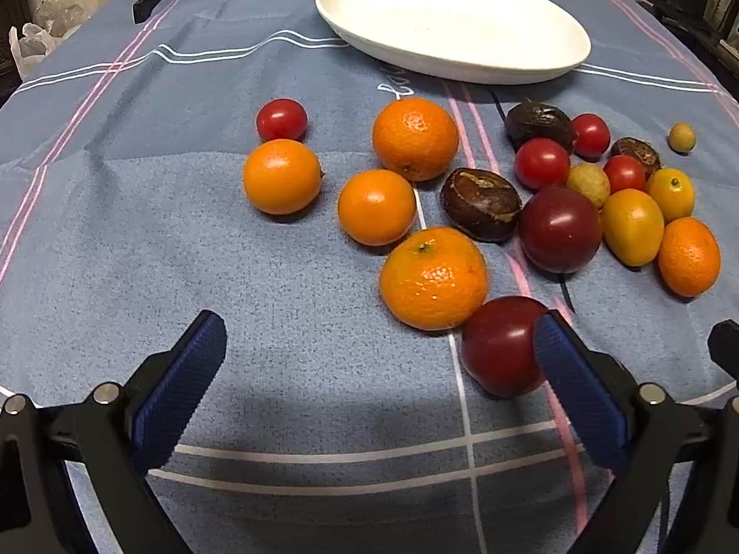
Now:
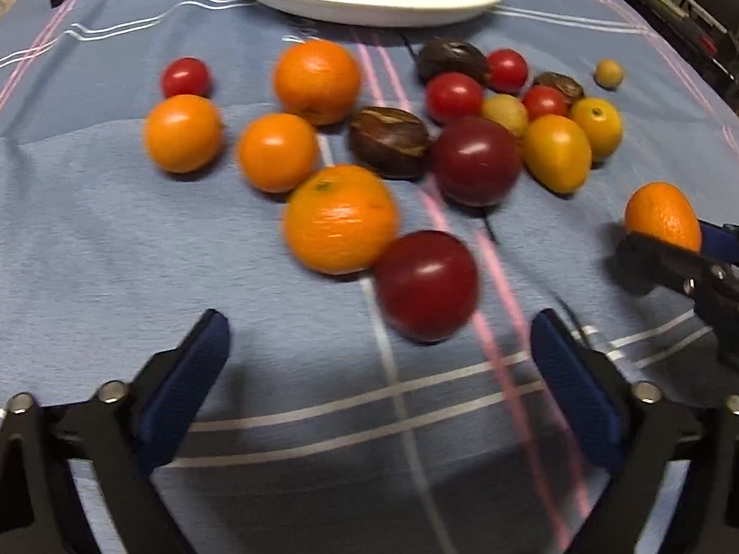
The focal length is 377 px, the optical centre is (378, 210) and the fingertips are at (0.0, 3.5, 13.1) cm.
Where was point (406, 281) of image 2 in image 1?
[491, 342]
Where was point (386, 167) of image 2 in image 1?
[478, 230]
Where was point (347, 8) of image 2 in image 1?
[440, 63]
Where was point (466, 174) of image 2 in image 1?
[553, 244]
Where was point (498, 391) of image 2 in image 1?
[559, 447]
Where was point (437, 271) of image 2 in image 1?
[520, 334]
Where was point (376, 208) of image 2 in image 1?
[470, 273]
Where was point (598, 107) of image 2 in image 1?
[676, 177]
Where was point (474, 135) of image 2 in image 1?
[563, 206]
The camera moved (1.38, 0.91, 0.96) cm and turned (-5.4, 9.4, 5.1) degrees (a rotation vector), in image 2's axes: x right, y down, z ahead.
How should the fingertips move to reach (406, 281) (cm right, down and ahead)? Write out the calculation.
Same point in image 1: (491, 342)
Lens distortion: too large to triangulate
Depth ≈ 11.6 cm
Right of the camera = (x − centre x) × depth / focal length = (406 − 378) × 11.6 / 377 = 0.9 cm
Down from the camera = (y − centre y) × depth / focal length = (281 − 210) × 11.6 / 377 = 2.2 cm
From the fingertips = (right, down, depth) − fingertips = (0.9, 2.2, 11.6) − (0.0, 3.5, 13.1) = (0.9, -1.3, -1.5) cm
If I closed now, would that point be between the fingertips? maybe
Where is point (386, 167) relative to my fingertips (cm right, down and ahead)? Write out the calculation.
Same point in image 1: (478, 230)
Lens distortion: too large to triangulate
Depth ≈ 16.6 cm
Right of the camera = (x − centre x) × depth / focal length = (386 − 378) × 16.6 / 377 = 0.4 cm
Down from the camera = (y − centre y) × depth / focal length = (167 − 210) × 16.6 / 377 = -1.9 cm
From the fingertips = (right, down, depth) − fingertips = (0.4, -1.9, 16.6) − (0.0, 3.5, 13.1) = (0.4, -5.4, 3.5) cm
If I closed now, would that point be between the fingertips? no
